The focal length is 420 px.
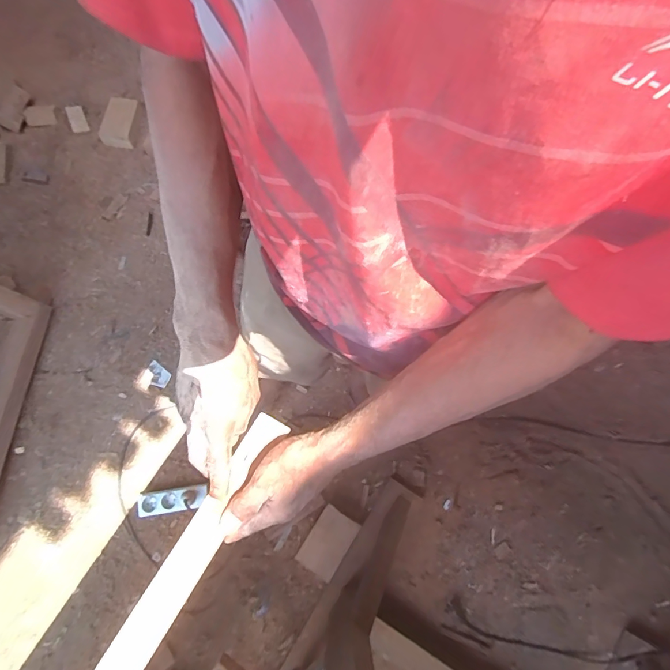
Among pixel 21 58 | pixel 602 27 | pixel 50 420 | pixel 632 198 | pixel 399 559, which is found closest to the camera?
pixel 602 27

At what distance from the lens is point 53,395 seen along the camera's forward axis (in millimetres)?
1226

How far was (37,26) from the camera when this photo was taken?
1.621 metres

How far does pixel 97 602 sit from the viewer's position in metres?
1.093

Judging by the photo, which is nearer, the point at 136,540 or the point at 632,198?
the point at 632,198

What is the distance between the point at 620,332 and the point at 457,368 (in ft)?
0.363

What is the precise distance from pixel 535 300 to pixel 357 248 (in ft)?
0.463

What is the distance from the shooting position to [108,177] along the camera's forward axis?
1543 mm

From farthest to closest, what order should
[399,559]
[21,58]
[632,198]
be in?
1. [21,58]
2. [399,559]
3. [632,198]

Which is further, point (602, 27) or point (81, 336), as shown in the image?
point (81, 336)

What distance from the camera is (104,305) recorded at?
1.329m

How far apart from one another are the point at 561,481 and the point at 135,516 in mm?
1196

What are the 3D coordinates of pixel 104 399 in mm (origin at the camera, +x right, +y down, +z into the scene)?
(-680, 190, 1226)

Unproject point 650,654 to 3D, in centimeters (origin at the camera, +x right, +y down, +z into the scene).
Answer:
(78.2, 79.2, 102.9)

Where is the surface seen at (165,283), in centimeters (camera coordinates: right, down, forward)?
(-52.4, -15.7, 128.1)

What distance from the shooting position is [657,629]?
108.3 cm

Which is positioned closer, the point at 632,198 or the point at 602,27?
the point at 602,27

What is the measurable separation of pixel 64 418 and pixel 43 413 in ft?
0.215

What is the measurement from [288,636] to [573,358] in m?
1.123

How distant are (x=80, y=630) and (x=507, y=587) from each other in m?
1.116

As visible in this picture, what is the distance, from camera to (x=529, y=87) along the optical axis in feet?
0.527

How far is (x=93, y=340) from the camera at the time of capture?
1286 millimetres

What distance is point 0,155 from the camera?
1436mm
